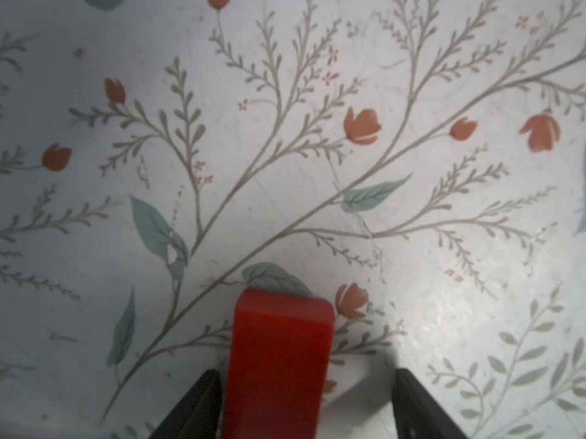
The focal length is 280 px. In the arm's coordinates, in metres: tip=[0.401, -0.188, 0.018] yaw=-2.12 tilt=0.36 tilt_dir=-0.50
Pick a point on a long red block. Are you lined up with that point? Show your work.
Long red block: pixel (284, 326)
Going straight down, the gripper lands at: (304, 382)
Offset right in the image ≈ -0.005 m
Offset up in the image ≈ 0.025 m
Image right, in the arm's axes = (cos(yaw), sin(yaw)) = (cos(-2.12), sin(-2.12)) = (-0.522, -0.853)
Image up, in the arm's axes = (-sin(yaw), cos(yaw)) = (0.853, -0.522)
Move = offset right × image right + offset up × image up = -0.005 × (-0.522, -0.853) + 0.025 × (0.853, -0.522) = (0.024, -0.009) m
Goal = tip + move = (0.401, -0.188) + (0.024, -0.009) = (0.425, -0.197) m
Length of the move = √(0.024² + (-0.009)²) = 0.026 m
Lined up (within 0.02 m)? 0.026 ≥ 0.02, so no
